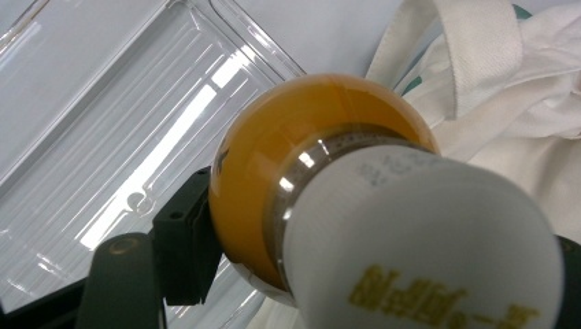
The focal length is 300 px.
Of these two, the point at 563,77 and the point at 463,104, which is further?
the point at 563,77

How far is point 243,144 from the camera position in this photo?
0.083 m

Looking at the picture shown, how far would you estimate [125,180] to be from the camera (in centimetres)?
20.6

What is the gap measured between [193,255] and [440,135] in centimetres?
14.2

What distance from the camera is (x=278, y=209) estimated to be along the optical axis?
0.243 feet

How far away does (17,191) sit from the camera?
196mm

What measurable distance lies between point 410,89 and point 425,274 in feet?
0.572

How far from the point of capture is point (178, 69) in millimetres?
201

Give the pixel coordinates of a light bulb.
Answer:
[343, 199]

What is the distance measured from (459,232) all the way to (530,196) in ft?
0.911

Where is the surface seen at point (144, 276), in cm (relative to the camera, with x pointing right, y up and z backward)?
(-3.3, -2.5, -6.6)

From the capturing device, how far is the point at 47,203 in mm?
201

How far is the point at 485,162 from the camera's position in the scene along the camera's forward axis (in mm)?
247

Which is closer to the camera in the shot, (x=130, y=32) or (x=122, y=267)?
(x=122, y=267)

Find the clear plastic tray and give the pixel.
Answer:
(103, 137)

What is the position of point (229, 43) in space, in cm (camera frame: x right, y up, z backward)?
(-4.2, 8.3, -20.4)

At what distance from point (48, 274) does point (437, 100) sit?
10.81 inches

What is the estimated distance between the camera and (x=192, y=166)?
0.695ft

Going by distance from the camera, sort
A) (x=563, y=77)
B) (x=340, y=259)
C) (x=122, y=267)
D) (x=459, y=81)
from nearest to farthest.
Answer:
1. (x=340, y=259)
2. (x=122, y=267)
3. (x=459, y=81)
4. (x=563, y=77)
